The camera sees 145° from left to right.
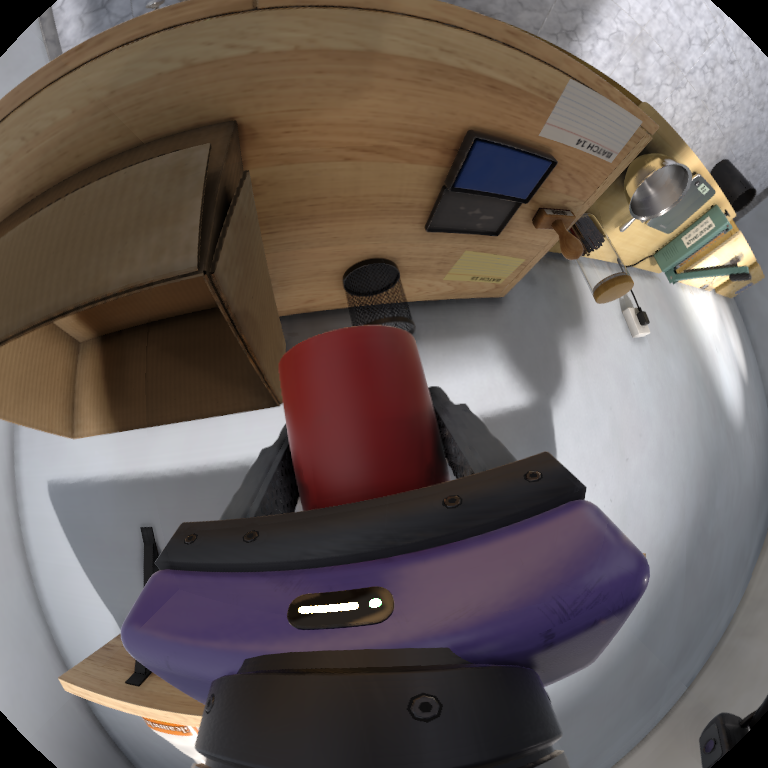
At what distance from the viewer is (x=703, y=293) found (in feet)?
3.35

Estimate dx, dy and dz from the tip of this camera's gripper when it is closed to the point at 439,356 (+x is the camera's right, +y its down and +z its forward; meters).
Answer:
(0.104, -0.069, 0.320)

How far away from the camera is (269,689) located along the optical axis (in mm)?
22

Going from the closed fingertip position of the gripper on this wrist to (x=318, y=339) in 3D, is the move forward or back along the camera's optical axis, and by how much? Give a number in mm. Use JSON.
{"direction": "back", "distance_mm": 59}

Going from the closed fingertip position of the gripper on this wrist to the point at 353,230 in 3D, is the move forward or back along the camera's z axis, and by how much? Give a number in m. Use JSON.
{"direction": "forward", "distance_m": 0.132}

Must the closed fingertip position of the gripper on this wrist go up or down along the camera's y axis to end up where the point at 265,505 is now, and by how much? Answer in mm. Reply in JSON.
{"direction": "down", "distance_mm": 23}

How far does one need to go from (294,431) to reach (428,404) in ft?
0.20

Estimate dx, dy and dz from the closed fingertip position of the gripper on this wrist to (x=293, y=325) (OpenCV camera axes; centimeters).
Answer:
(-13.5, -11.7, 28.5)

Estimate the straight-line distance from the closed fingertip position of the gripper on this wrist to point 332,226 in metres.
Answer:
0.23

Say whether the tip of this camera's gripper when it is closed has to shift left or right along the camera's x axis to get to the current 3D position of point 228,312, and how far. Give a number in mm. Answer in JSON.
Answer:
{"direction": "left", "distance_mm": 73}

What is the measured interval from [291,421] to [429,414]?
2.42 inches

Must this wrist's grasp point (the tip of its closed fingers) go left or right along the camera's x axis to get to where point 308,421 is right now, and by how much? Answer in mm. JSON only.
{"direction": "left", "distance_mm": 20}

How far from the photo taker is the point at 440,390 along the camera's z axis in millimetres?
170

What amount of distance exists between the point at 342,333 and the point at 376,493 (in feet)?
0.21

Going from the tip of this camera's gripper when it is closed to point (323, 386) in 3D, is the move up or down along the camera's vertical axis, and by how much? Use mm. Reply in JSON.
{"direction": "up", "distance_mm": 22}

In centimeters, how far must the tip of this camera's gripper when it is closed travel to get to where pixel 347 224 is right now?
23.5

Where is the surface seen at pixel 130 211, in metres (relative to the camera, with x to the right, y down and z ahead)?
(-0.126, -0.086, 0.096)

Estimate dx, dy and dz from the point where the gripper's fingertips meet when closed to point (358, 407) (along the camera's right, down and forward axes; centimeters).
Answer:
(0.1, -1.3, -6.7)

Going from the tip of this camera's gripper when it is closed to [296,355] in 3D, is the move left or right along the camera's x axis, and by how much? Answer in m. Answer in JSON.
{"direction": "left", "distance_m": 0.027}

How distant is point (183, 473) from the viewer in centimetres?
37.0
